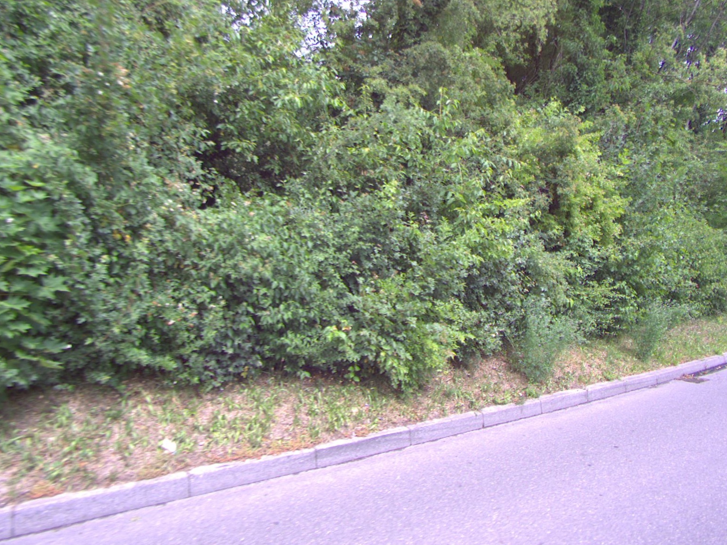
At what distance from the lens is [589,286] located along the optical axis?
723cm

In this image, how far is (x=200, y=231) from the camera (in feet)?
12.3

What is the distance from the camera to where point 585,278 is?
7455 millimetres

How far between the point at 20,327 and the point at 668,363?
28.8ft

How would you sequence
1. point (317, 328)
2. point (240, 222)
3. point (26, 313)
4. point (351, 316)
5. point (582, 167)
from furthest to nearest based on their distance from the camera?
point (582, 167) → point (351, 316) → point (317, 328) → point (240, 222) → point (26, 313)

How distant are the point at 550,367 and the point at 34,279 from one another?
19.3ft

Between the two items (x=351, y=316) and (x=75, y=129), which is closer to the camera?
(x=75, y=129)

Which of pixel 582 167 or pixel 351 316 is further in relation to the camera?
pixel 582 167

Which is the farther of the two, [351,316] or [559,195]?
[559,195]

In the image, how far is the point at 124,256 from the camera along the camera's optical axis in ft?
11.2

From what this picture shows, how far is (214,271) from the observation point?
11.9ft

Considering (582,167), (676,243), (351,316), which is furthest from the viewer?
(676,243)

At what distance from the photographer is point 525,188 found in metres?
6.82

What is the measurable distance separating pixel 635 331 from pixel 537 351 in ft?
12.9

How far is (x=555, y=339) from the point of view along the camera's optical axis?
19.1 feet

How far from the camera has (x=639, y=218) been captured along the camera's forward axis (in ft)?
25.5

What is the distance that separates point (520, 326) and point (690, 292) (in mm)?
6702

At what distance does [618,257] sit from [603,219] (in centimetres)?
67

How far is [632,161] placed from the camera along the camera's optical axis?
764 centimetres

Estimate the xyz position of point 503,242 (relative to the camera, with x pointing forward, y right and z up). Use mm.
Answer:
(5630, 1664, 345)

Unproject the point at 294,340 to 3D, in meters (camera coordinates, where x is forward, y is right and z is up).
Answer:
(4.08, -0.62, -0.58)

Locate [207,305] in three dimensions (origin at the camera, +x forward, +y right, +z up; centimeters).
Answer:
(364, -126, -25)

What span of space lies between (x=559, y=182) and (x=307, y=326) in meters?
4.46
